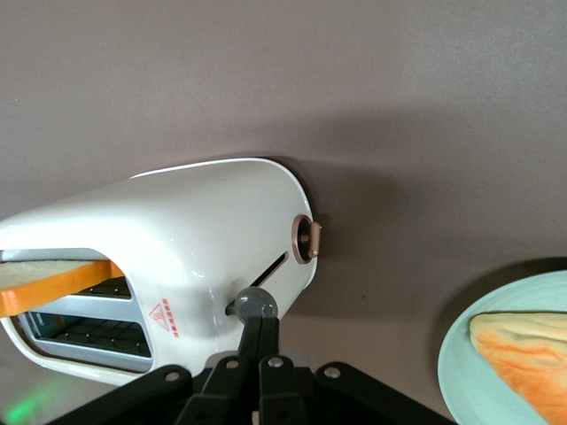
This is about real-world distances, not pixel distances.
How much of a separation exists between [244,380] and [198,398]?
2.0 centimetres

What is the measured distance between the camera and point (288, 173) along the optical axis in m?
0.291

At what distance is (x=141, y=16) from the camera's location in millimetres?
322

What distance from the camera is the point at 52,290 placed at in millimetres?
185

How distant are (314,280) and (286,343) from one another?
0.293 ft

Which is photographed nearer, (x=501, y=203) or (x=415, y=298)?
(x=501, y=203)

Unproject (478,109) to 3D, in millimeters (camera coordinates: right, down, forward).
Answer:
(135, -73, 238)

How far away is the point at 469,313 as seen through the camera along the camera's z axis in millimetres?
268

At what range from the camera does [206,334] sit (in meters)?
0.181

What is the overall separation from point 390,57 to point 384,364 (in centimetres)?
27.5

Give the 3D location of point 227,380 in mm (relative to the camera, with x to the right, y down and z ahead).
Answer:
(-18, 50, 101)

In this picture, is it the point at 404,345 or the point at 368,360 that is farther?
the point at 368,360

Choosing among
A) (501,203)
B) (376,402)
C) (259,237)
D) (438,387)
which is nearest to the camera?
(376,402)

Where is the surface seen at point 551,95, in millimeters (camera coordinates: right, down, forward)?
(172, -77, 220)

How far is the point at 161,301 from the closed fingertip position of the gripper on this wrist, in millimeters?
64

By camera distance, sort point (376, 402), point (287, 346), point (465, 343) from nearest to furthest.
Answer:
point (376, 402) → point (465, 343) → point (287, 346)

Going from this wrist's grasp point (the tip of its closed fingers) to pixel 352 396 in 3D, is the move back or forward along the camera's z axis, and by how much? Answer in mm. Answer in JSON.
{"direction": "back", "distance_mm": 62}

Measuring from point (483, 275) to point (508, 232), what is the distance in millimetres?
40

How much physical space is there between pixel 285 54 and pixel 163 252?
0.193m

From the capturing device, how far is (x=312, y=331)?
35.2cm

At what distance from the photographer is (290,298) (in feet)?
0.839

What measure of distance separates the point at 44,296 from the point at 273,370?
147 mm

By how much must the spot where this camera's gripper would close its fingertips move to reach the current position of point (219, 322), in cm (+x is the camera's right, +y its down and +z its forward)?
(-2.6, 0.5, 2.6)

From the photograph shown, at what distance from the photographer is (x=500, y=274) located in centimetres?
26.4

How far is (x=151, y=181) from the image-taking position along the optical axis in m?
0.261

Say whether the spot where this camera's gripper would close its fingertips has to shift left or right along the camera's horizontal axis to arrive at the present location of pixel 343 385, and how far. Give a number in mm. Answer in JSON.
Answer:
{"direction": "right", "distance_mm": 26}

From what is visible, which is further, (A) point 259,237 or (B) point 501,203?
(B) point 501,203
